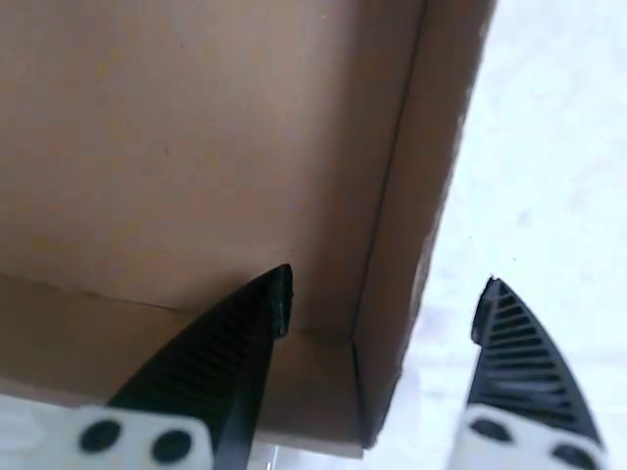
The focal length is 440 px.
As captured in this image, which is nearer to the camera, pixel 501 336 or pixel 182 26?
pixel 501 336

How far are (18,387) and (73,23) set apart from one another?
10.9cm

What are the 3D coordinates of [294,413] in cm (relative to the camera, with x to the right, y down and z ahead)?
(-0.8, 4.9, 12.1)

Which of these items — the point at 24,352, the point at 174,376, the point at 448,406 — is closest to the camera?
the point at 174,376

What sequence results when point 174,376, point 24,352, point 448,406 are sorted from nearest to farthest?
1. point 174,376
2. point 24,352
3. point 448,406

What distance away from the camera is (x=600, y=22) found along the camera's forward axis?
13.6 cm

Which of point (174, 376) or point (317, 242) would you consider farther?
point (317, 242)

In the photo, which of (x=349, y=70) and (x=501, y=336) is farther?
(x=349, y=70)

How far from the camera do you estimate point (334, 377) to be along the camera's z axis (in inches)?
5.39

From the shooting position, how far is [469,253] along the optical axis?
15.1 cm

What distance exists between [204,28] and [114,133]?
45 millimetres

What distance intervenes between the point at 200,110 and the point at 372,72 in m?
0.057

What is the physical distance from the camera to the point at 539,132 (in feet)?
0.473

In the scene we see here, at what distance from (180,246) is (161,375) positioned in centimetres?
7.0

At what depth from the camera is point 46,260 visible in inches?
6.08

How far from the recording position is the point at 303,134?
145 millimetres

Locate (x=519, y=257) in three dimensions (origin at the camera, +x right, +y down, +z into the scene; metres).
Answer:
(0.067, 0.007, 0.151)

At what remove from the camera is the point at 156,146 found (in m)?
0.147

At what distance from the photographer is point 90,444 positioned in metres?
0.072

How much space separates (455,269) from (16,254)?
15.2 cm

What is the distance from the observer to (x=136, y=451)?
0.071m

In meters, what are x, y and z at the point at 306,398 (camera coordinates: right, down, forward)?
(-0.005, 0.047, 0.127)
